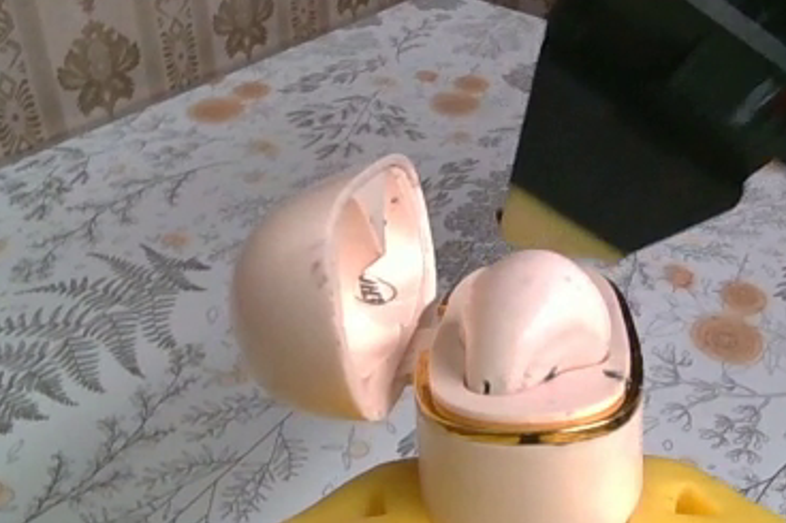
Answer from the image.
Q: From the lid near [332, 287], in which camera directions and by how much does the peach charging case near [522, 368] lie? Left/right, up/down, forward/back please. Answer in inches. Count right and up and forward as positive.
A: 0.6, -0.3, 0.1
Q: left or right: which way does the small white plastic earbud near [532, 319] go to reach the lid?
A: left
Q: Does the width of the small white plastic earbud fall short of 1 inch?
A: yes
